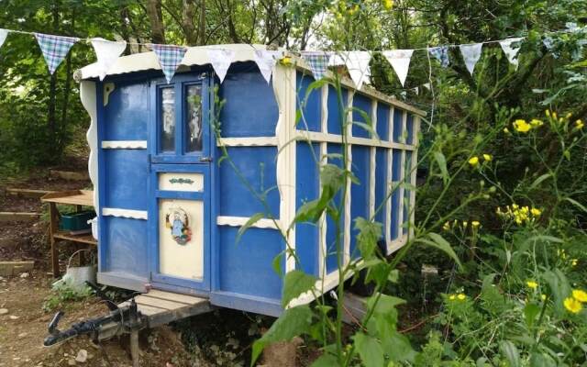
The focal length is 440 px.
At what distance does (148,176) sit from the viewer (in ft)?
12.3

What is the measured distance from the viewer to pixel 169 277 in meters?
3.68

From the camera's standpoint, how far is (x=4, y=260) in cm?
537

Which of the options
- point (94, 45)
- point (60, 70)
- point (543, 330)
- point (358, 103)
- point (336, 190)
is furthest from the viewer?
point (60, 70)

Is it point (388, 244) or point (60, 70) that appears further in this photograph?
point (60, 70)

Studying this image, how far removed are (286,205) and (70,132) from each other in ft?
25.0

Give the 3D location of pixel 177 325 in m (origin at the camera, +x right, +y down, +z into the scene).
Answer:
(-1.00, 1.22, 3.73)

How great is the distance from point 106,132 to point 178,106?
37.1 inches

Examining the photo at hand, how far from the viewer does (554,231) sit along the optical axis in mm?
4211

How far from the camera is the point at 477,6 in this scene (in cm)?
588

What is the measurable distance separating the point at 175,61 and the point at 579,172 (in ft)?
16.7

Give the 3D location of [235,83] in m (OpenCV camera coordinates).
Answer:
(-0.44, -0.76, 3.31)

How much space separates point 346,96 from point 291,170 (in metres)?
1.04

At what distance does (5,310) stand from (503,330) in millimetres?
4253

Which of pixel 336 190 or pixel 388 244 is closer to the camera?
pixel 336 190

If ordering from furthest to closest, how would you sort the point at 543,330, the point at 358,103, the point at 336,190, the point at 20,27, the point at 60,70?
the point at 60,70 > the point at 20,27 > the point at 358,103 > the point at 543,330 > the point at 336,190

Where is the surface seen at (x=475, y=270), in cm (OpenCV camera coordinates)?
(207, 98, 494)

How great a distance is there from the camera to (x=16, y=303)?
4.26 metres

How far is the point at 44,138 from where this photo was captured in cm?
861

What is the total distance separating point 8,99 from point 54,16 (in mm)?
2285

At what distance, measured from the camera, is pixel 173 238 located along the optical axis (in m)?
3.65

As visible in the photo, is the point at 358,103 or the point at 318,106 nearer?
the point at 318,106

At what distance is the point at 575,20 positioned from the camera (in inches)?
164
